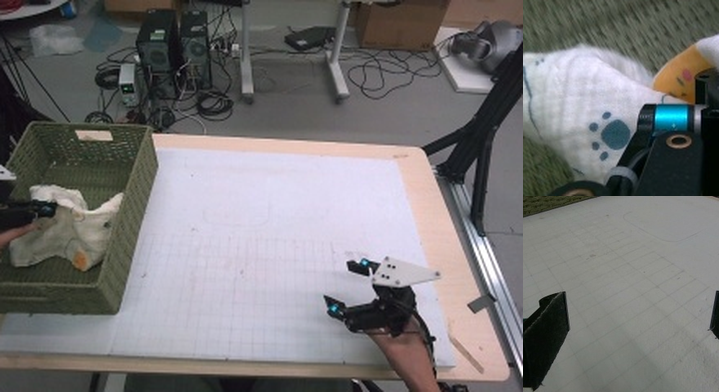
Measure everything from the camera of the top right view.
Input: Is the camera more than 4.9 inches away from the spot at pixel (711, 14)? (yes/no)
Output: yes
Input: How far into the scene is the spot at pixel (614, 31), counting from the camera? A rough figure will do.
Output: 10 inches
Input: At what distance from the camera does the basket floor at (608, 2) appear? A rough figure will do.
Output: 10 inches
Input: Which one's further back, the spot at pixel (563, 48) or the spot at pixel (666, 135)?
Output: the spot at pixel (563, 48)
